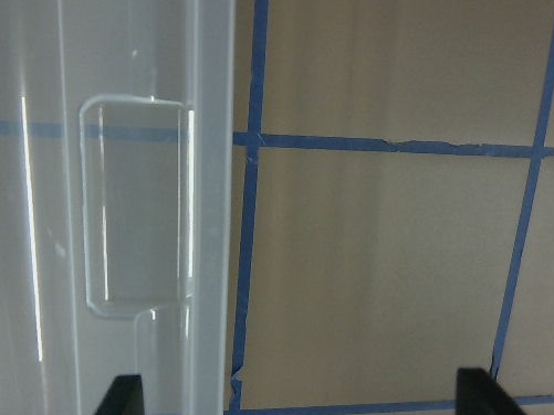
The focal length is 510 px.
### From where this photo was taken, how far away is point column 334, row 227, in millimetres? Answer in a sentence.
The camera is separated from point column 334, row 227 by 414 millimetres.

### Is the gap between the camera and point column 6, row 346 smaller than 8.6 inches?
No

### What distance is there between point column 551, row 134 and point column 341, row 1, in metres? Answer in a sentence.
Point column 341, row 1 lies at a distance from point column 551, row 134 of about 0.208 metres.

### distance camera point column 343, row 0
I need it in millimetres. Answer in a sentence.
The camera is separated from point column 343, row 0 by 369 millimetres.

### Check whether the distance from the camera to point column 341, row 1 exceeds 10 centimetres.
Yes

